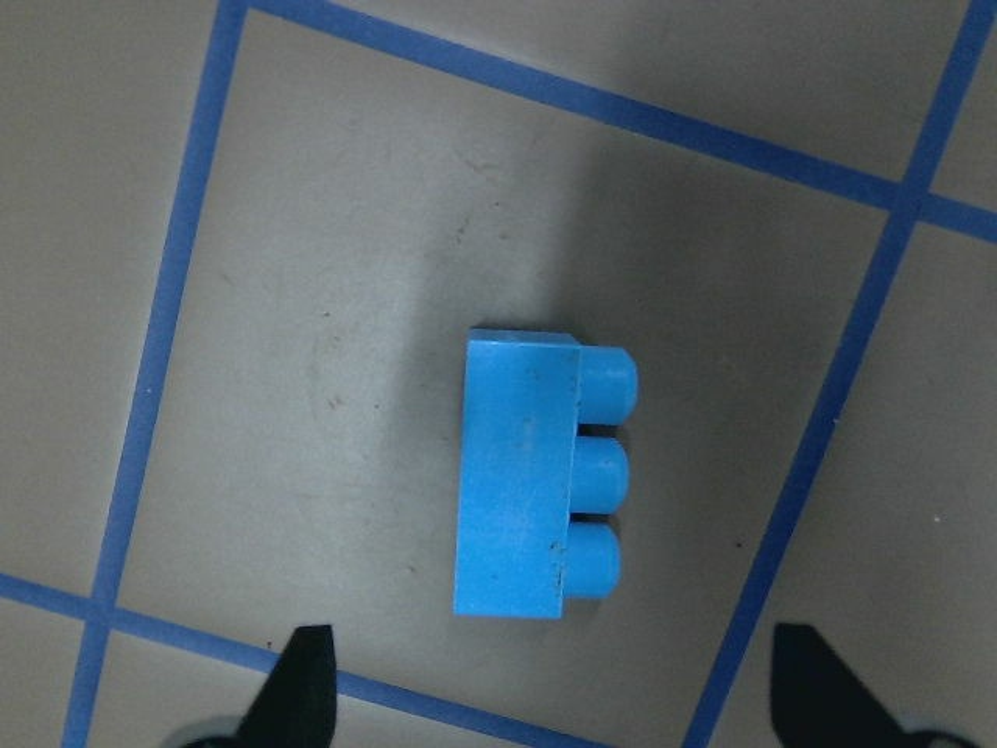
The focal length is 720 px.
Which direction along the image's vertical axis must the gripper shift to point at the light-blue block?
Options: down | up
up
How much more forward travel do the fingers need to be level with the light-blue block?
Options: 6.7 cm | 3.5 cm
6.7 cm
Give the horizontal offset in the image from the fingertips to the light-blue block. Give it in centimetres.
Left: 0.4 cm.
